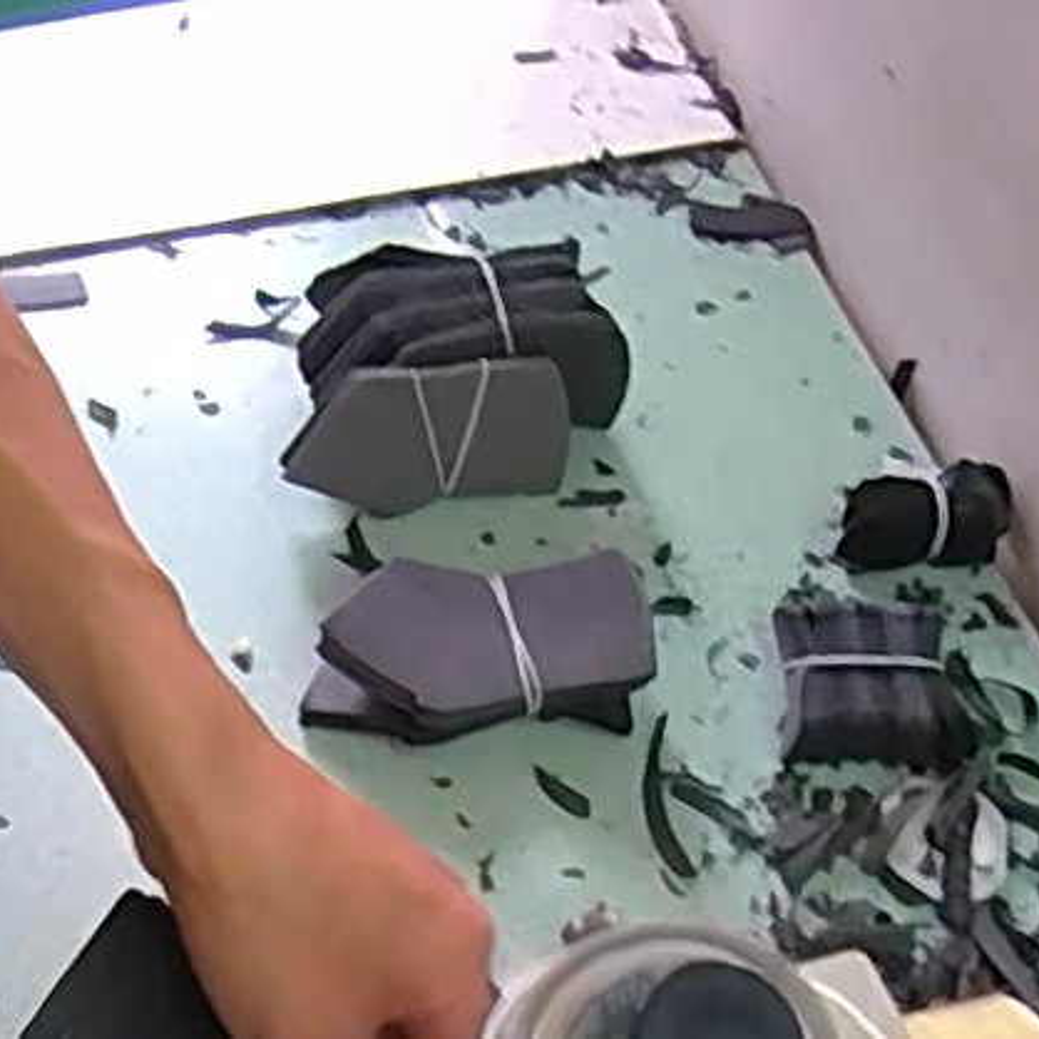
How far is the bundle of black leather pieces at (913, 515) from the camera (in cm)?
67.5
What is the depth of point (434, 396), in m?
0.663
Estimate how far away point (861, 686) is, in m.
0.600
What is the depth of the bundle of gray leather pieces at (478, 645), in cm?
62.7
